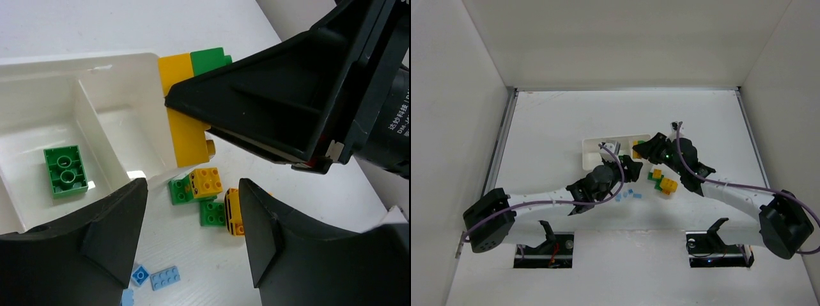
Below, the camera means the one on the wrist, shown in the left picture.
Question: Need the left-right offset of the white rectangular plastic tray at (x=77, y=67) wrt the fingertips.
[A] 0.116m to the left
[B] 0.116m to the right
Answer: A

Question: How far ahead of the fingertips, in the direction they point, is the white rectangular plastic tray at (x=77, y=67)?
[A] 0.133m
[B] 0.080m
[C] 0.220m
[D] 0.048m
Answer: A

